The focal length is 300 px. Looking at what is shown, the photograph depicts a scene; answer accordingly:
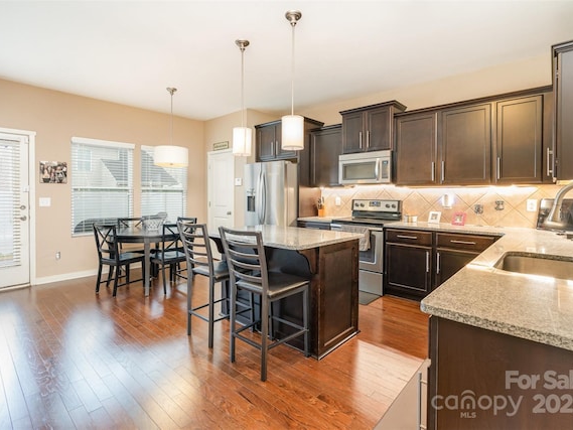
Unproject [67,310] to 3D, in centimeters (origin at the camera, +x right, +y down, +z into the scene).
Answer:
(-239, 104, 332)

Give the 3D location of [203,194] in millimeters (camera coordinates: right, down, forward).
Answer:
(-1684, -411, 6198)

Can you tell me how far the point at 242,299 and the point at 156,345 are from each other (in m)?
0.85

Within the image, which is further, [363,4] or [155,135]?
[155,135]

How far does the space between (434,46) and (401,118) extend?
930 millimetres

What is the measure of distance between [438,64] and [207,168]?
170 inches

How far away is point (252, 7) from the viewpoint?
2481 mm

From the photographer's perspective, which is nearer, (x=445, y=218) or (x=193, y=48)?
(x=193, y=48)

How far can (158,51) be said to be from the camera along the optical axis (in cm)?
324

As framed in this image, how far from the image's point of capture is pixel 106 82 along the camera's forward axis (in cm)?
407

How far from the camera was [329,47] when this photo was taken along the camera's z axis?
313 cm

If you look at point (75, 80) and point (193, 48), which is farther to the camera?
point (75, 80)

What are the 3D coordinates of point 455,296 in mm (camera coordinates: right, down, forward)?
(576, 278, 1032)

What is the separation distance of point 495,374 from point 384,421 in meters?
0.47

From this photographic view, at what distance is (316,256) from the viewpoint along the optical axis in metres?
2.35

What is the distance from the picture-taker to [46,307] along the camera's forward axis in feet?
11.2

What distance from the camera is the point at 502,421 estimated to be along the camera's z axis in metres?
0.83

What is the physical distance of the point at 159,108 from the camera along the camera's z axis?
5.26 meters

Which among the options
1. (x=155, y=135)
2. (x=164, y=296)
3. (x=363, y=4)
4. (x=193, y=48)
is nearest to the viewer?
(x=363, y=4)

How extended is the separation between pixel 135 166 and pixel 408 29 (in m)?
4.53

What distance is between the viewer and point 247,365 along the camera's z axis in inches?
90.1

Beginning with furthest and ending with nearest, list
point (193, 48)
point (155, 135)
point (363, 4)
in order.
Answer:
point (155, 135) > point (193, 48) > point (363, 4)

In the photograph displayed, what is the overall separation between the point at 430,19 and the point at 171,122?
4535mm
